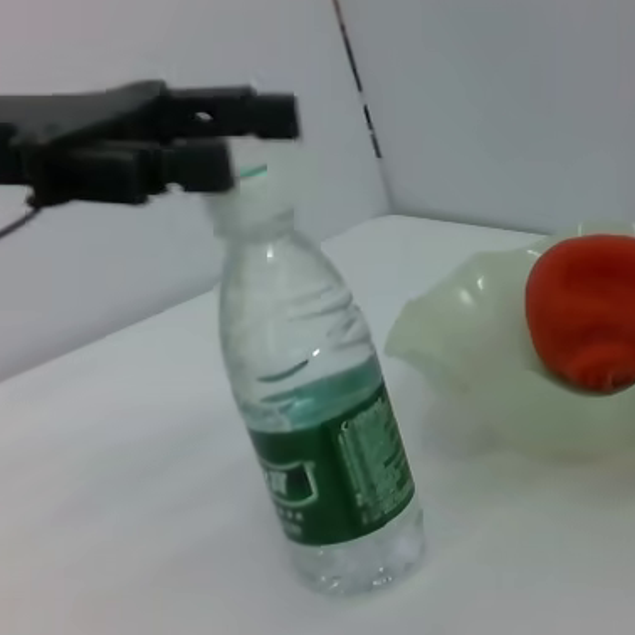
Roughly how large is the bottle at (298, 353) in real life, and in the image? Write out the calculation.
Actual size ≈ 18.7 cm
Endpoints: (232, 144), (372, 588)
Size in the image = √((372 - 232)² + (588 - 144)²) = 466 px
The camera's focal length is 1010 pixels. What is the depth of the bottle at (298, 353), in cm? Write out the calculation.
Distance from the camera = focal length · actual size / size in the image = 1010 · 18.7 / 466 = 40.5 cm
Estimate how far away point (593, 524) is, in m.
0.425
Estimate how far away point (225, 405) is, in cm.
65.0
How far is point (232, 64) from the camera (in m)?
0.894
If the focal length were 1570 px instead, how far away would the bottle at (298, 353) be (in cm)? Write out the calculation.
Distance from the camera = focal length · actual size / size in the image = 1570 · 18.7 / 466 = 63.0 cm
